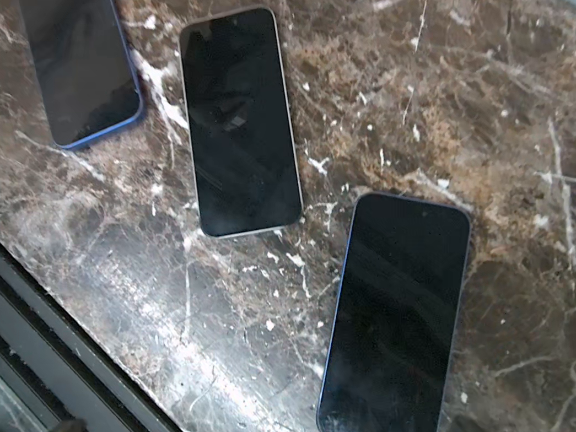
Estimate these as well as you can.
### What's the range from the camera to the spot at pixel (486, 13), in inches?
roughly 10.3 inches

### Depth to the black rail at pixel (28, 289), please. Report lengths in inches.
roughly 10.0 inches

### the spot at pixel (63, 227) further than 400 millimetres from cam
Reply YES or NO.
NO

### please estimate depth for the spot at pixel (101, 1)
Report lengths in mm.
roughly 274 millimetres

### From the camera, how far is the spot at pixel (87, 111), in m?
roughly 0.260 metres

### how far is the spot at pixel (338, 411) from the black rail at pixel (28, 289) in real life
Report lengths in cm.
roughly 22.8 centimetres

